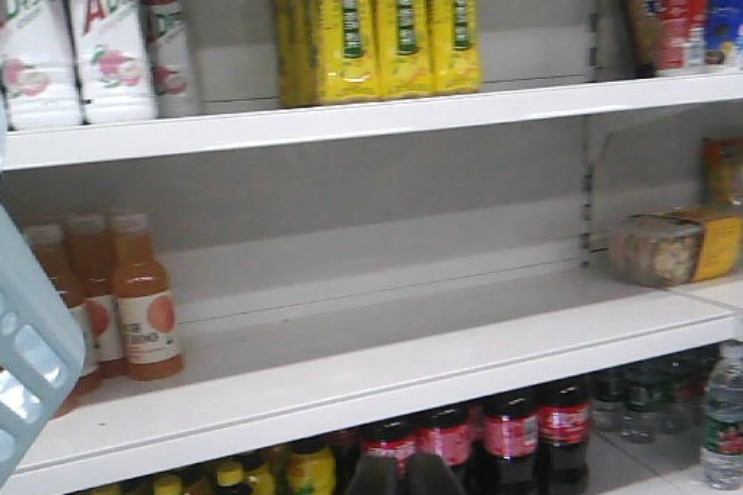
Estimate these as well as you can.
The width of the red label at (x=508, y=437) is 0.070 meters.
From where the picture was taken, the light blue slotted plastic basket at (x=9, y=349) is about 0.239 meters away.
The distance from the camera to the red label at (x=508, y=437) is 0.979 meters.
